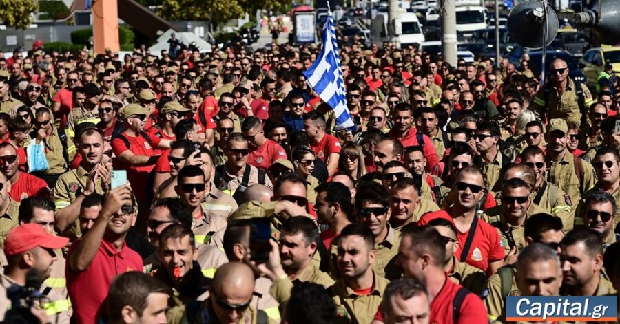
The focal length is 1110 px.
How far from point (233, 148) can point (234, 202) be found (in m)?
1.25

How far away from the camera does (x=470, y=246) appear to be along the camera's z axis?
28.0 feet

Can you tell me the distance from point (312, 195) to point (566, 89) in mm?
6410

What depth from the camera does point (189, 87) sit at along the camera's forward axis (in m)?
18.3

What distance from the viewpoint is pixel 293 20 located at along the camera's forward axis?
5378 centimetres

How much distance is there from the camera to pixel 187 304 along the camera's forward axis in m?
6.67

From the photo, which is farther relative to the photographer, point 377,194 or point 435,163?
point 435,163

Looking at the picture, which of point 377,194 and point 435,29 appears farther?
point 435,29

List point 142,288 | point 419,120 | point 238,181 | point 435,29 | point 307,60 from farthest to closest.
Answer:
point 435,29 → point 307,60 → point 419,120 → point 238,181 → point 142,288

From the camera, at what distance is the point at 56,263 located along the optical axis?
802cm

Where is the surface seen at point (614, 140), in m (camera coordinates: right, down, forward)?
(3.48, -0.24, 12.70)

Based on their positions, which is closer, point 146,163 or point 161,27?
point 146,163

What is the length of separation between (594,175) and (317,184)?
288cm

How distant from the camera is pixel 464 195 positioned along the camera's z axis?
29.9 ft

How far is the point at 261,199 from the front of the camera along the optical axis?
9.12m

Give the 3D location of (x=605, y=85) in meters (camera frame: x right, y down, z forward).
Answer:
(6.19, -1.60, 23.33)

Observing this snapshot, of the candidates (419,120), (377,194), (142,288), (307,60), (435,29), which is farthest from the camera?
(435,29)

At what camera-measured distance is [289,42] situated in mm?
53656

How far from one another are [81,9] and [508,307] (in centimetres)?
5961

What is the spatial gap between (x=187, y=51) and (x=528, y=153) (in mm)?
24730

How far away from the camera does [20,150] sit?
12891 mm

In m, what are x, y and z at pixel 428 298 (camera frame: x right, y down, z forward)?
(0.63, 0.74, 5.99)

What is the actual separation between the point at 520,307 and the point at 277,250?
146 cm
